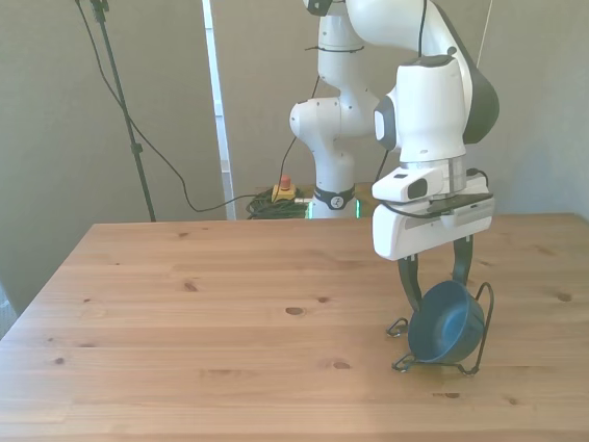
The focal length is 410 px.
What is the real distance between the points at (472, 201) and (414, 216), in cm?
10.9
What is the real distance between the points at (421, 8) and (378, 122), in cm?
21.2
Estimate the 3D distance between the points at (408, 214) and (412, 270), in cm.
8.5
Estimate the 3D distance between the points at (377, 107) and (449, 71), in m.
0.13
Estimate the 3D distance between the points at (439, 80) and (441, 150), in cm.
8.5
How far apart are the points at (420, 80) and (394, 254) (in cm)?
22.4
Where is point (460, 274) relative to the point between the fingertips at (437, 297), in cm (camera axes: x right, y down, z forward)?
3.5, -3.7, -0.1
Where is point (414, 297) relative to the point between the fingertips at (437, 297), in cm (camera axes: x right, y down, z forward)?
-4.5, -0.3, -2.9
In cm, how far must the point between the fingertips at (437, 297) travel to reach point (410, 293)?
5.6
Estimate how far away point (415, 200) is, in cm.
54.4
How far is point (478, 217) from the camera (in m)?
0.61
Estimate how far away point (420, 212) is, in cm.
56.6
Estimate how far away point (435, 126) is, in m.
0.52
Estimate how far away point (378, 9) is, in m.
0.67
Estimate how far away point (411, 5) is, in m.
0.66
